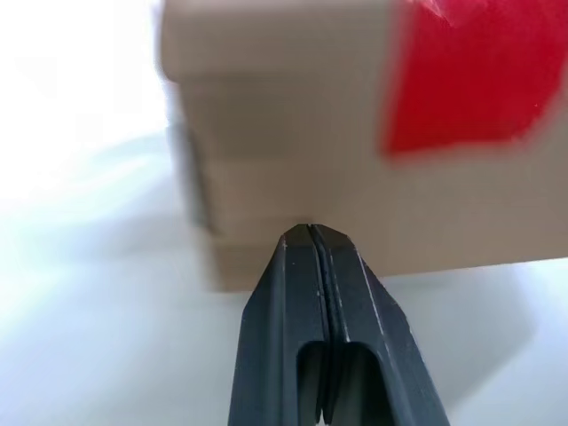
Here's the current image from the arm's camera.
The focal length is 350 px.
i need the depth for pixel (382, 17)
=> about 6.2 centimeters
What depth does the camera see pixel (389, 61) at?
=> about 6.7 centimeters
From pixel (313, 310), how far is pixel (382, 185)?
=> about 4.0 centimeters
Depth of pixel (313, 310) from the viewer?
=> about 6.1 centimeters
